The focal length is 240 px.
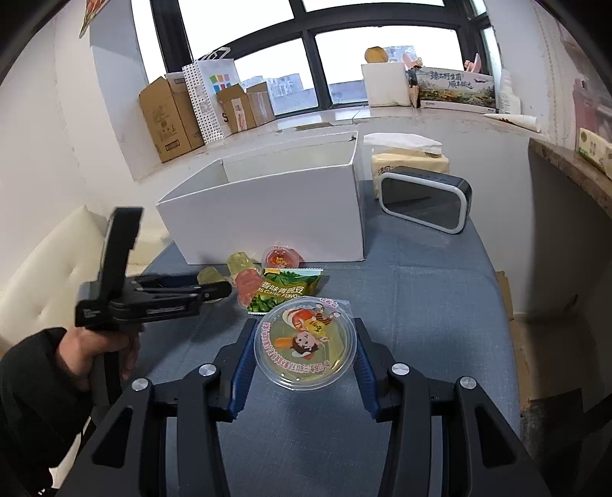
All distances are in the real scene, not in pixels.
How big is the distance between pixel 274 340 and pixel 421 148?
355 millimetres

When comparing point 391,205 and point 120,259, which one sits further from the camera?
point 391,205

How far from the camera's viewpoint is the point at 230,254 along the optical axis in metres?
0.32

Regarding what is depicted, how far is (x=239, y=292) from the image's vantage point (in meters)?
0.26

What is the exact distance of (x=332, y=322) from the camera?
109 mm

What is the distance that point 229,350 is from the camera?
92 millimetres

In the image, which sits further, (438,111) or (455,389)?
(438,111)

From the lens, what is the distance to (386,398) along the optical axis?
0.07m

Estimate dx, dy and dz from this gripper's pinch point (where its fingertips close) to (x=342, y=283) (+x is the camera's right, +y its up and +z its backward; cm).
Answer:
(4.3, 1.5, -12.7)

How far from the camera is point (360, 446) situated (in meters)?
0.13

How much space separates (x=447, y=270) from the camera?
0.758ft

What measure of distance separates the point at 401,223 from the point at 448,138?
1.011 feet

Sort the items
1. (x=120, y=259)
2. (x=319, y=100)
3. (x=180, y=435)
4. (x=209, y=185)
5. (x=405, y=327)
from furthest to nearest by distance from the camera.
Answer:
1. (x=319, y=100)
2. (x=209, y=185)
3. (x=405, y=327)
4. (x=120, y=259)
5. (x=180, y=435)

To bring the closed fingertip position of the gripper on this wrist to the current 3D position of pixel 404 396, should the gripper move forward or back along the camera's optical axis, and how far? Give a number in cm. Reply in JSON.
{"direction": "back", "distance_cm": 6.9}

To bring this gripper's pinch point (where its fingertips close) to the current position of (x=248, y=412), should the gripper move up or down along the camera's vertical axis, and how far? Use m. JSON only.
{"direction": "down", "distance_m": 0.087}

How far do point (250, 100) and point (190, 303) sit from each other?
0.90 m

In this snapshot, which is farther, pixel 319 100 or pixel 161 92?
pixel 319 100

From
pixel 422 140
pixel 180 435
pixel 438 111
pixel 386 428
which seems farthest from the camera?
pixel 438 111

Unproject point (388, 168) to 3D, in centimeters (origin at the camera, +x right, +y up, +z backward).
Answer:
(13.9, 15.6, -34.0)

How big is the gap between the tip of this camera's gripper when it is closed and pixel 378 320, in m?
0.11

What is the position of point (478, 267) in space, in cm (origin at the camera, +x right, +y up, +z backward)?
(20.7, -0.4, -21.9)

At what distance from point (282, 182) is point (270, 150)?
0.22 m

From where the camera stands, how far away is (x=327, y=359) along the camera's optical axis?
0.10m

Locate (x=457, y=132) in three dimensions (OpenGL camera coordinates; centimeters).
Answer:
(35.3, 30.1, -38.4)

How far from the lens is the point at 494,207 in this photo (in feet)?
1.49

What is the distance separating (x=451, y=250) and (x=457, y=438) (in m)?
0.26

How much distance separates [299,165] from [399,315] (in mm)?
324
